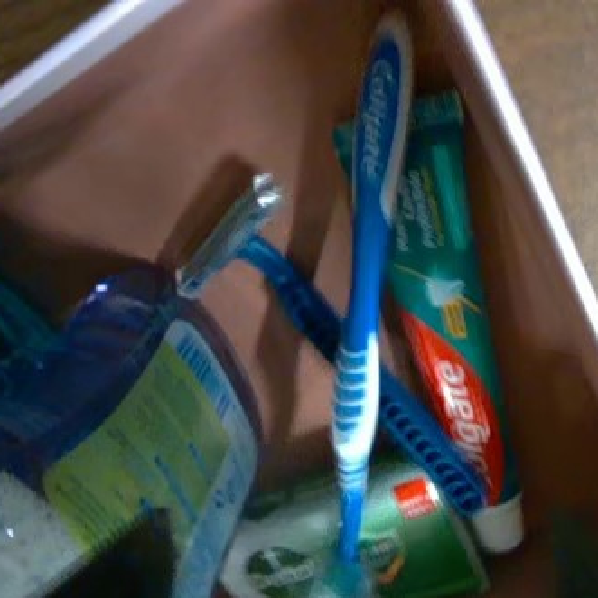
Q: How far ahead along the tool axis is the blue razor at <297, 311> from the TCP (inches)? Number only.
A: 3.7
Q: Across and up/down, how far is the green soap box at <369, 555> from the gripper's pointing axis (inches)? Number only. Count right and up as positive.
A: (0.3, -3.2)
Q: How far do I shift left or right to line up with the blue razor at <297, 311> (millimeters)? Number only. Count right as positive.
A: -15
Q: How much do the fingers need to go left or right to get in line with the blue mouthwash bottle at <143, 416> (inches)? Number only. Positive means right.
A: -1.9
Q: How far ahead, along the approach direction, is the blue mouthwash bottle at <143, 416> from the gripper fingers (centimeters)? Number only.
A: 4.4
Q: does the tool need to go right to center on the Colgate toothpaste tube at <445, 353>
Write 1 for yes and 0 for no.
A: 1
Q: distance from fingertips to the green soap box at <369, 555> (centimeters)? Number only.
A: 11.0
